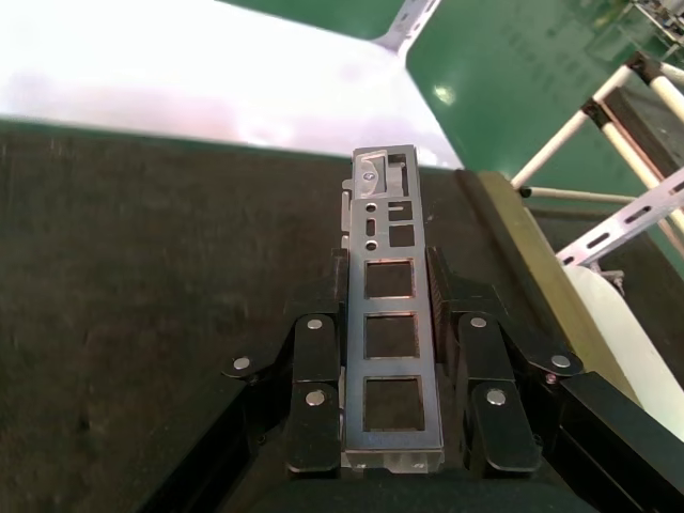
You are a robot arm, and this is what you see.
What's the distance to the point at (522, 360) from the camera position in cm? about 10.8 centimetres
What's the extra depth of the point at (154, 410) beyond the point at (170, 432) in cm? about 11.1 centimetres
Roughly how far is the point at (170, 432) from the point at (522, 360) in the actual scene in cm? about 7.8 centimetres
depth from camera for the point at (363, 278)
Measure in cm. about 15.4 centimetres
What's the range from the camera to the point at (430, 281) in cm? about 15.2 centimetres
